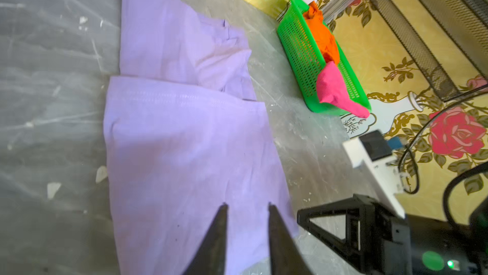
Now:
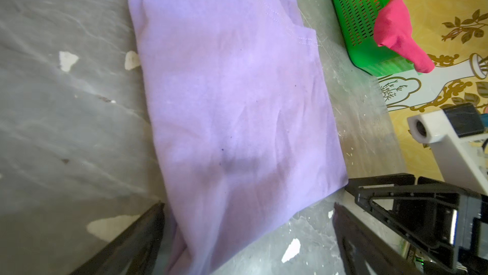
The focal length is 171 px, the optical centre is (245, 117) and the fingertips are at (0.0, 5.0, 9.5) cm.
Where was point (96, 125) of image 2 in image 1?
[70, 235]
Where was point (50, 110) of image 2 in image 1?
[37, 232]
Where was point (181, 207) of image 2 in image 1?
out of view
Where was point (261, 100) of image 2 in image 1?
[210, 176]
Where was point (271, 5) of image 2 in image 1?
[219, 99]
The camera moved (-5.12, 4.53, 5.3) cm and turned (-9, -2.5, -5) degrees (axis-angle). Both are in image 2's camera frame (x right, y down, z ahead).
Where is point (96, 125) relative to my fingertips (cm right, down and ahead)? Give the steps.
Match in image 1: (70, 235)
Lens distortion: small, but non-square pixels can throw off triangulation
Depth by eye: about 9.1 cm
Right of the camera = (x - centre x) * depth / focal length = (96 - 245) * 9.1 / 171 = -7.9 cm
Down from the camera = (y - centre y) * depth / focal length = (125 - 117) * 9.1 / 171 = 0.4 cm
From the fingertips = (right, down, depth) - fingertips = (-7.9, 0.4, 9.1) - (0.0, 5.0, 9.5) = (-7.9, -4.6, -0.4) cm
Between the fingers? no
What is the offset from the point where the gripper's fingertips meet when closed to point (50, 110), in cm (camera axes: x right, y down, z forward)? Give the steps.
Match in image 1: (37, 232)
Lens distortion: small, but non-square pixels can throw off triangulation
Depth by eye: about 8.2 cm
Right of the camera = (x - centre x) * depth / focal length = (50 - 245) * 8.2 / 171 = -9.4 cm
Down from the camera = (y - centre y) * depth / focal length = (110 - 117) * 8.2 / 171 = -0.3 cm
From the fingertips = (right, down, depth) - fingertips = (-9.4, -0.3, 8.2) - (0.0, 5.0, 9.5) = (-9.4, -5.3, -1.3) cm
Between the fingers? no
